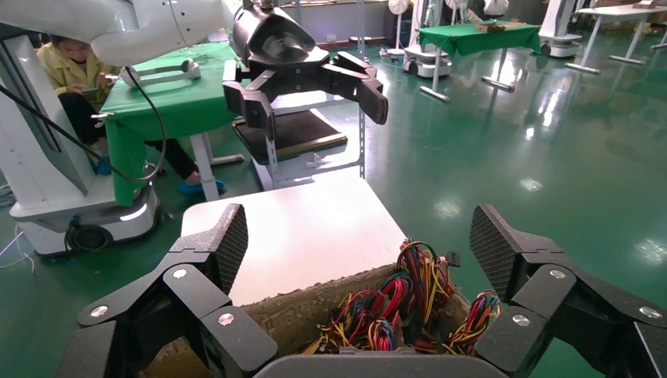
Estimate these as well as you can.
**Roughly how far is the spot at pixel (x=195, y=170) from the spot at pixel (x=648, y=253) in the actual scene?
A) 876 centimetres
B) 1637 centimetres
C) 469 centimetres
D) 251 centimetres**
D)

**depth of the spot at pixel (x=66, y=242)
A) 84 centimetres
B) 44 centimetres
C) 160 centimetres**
C)

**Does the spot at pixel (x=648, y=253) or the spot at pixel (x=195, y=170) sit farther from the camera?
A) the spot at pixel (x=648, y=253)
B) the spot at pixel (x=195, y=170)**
B)

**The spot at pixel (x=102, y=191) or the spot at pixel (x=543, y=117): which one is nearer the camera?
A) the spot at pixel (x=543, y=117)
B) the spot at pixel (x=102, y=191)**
B)

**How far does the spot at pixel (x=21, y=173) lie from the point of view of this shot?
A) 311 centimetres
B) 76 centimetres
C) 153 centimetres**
C)

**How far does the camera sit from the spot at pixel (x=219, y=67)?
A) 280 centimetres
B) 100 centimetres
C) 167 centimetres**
C)

